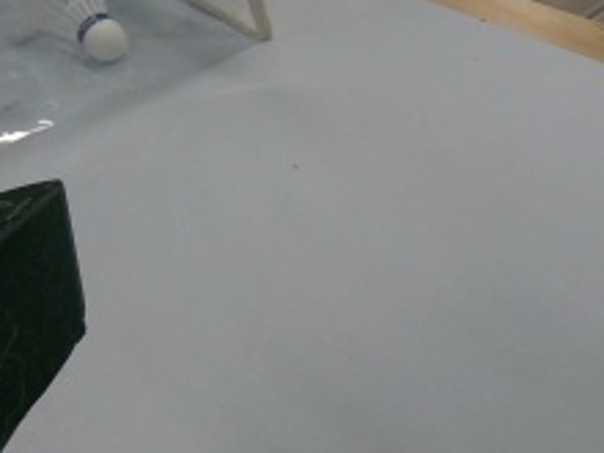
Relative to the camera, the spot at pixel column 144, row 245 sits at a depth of 0.262 meters.
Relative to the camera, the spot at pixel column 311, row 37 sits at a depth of 0.395 meters.
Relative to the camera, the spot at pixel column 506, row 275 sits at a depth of 0.243 meters.
